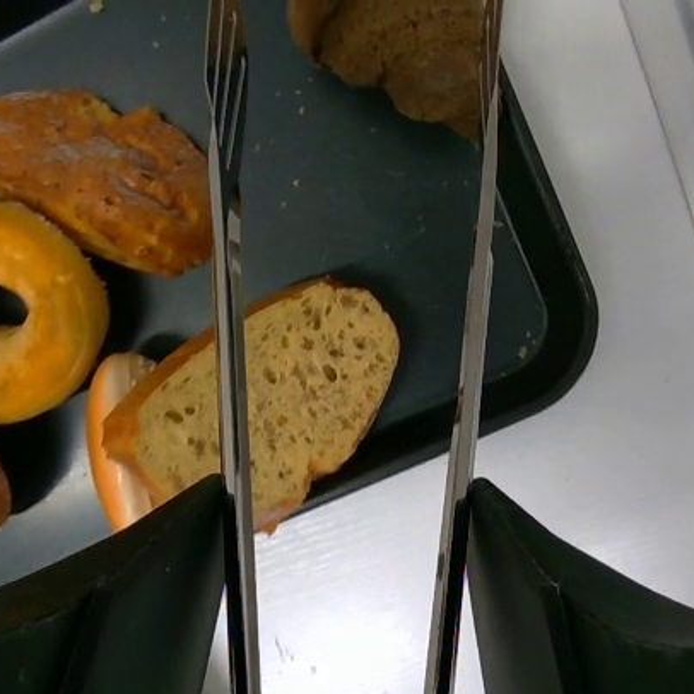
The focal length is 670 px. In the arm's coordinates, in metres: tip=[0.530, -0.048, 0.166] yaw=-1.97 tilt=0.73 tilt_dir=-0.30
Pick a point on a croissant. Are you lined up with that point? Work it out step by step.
Croissant: at (383, 52)
Going straight down, the gripper lands at: (388, 403)
Offset right in the picture ≈ 0.000 m
Offset up in the picture ≈ 0.128 m
Picture right, in the arm's axes = (cos(yaw), sin(yaw)) = (cos(-1.97), sin(-1.97)) = (-0.389, -0.921)
Picture up, in the arm's axes = (-sin(yaw), cos(yaw)) = (0.921, -0.389)
Move = offset right · picture right + offset up · picture up = 0.000 · (-0.389, -0.921) + 0.128 · (0.921, -0.389) = (0.118, -0.050) m
Goal = tip + move = (0.530, -0.048) + (0.118, -0.050) = (0.648, -0.098) m
Distance to move = √(0.118² + (-0.050)²) = 0.128 m
Lined up (within 0.02 m)? 0.128 ≥ 0.02, so no
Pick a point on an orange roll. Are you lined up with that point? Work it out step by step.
Orange roll: at (108, 429)
Going straight down, the gripper lands at: (388, 403)
Offset right in the picture ≈ -0.093 m
Offset up in the picture ≈ -0.002 m
Picture right, in the arm's axes = (cos(yaw), sin(yaw)) = (cos(-1.97), sin(-1.97)) = (-0.389, -0.921)
Picture up, in the arm's axes = (-sin(yaw), cos(yaw)) = (0.921, -0.389)
Move = offset right · picture right + offset up · picture up = -0.093 · (-0.389, -0.921) + (-0.002) · (0.921, -0.389) = (0.034, 0.086) m
Goal = tip + move = (0.530, -0.048) + (0.034, 0.086) = (0.564, 0.038) m
Distance to move = √(0.034² + 0.086²) = 0.092 m
Lined up (within 0.02 m)? 0.092 ≥ 0.02, so no
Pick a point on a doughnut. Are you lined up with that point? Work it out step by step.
Doughnut: at (58, 351)
Going straight down, the gripper lands at: (388, 403)
Offset right in the picture ≈ -0.124 m
Offset up in the picture ≈ 0.024 m
Picture right, in the arm's axes = (cos(yaw), sin(yaw)) = (cos(-1.97), sin(-1.97)) = (-0.389, -0.921)
Picture up, in the arm's axes = (-sin(yaw), cos(yaw)) = (0.921, -0.389)
Move = offset right · picture right + offset up · picture up = -0.124 · (-0.389, -0.921) + 0.024 · (0.921, -0.389) = (0.070, 0.105) m
Goal = tip + move = (0.530, -0.048) + (0.070, 0.105) = (0.600, 0.057) m
Distance to move = √(0.070² + 0.105²) = 0.126 m
Lined up (within 0.02 m)? 0.126 ≥ 0.02, so no
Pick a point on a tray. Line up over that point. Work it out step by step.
Tray: at (323, 205)
Going straight down, the gripper lands at: (388, 403)
Offset right in the picture ≈ -0.027 m
Offset up in the picture ≈ 0.083 m
Picture right, in the arm's axes = (cos(yaw), sin(yaw)) = (cos(-1.97), sin(-1.97)) = (-0.389, -0.921)
Picture up, in the arm's axes = (-sin(yaw), cos(yaw)) = (0.921, -0.389)
Move = offset right · picture right + offset up · picture up = -0.027 · (-0.389, -0.921) + 0.083 · (0.921, -0.389) = (0.087, -0.007) m
Goal = tip + move = (0.530, -0.048) + (0.087, -0.007) = (0.617, -0.055) m
Distance to move = √(0.087² + (-0.007)²) = 0.087 m
Lined up before the move (within 0.02 m)? 0.087 ≥ 0.02, so no
